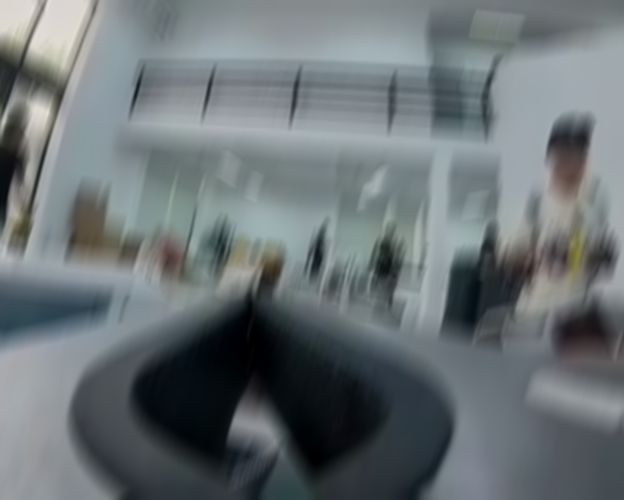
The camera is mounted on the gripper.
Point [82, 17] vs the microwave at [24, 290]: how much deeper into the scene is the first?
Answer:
2.58m
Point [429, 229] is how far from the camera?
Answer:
4.30m
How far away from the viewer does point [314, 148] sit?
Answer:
4.30m
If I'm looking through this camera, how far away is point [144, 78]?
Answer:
4.39m
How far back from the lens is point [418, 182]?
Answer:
5.18m
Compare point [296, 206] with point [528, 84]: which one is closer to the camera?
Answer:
point [528, 84]
